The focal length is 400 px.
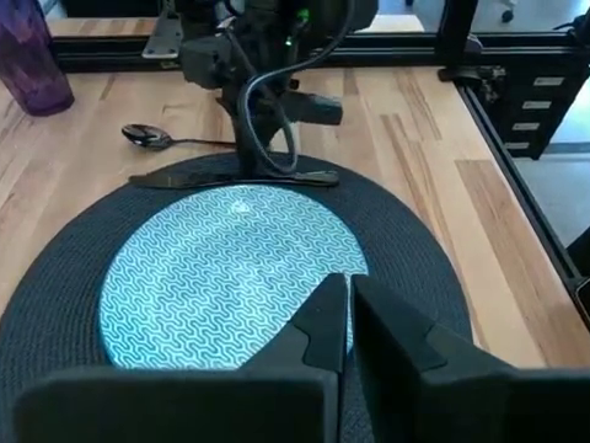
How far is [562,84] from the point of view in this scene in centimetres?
62.4

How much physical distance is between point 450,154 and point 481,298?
0.199 metres

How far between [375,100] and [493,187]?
0.206 meters

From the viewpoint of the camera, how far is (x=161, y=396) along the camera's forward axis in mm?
35

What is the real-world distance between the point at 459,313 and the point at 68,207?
39.4cm

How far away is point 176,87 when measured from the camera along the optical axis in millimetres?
575

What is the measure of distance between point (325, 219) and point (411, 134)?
0.204m

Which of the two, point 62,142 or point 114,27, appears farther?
point 114,27

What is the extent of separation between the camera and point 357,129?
0.503 meters

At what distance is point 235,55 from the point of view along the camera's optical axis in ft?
1.112

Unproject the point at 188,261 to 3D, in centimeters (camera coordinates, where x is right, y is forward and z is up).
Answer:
(-9.1, 34.8, -3.5)

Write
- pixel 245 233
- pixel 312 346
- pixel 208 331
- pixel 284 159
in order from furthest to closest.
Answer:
pixel 284 159 > pixel 245 233 > pixel 208 331 > pixel 312 346

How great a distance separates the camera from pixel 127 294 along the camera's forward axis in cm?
32.4

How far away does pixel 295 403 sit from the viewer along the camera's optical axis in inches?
1.35

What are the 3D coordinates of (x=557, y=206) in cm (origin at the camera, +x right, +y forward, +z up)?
(106.9, 155.3, 6.3)

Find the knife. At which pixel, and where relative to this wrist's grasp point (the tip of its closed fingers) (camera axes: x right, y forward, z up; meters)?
(232, 179), offset (-0.083, 0.329, 0.066)

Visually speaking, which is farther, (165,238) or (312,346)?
(165,238)

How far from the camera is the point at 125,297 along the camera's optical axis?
0.322m
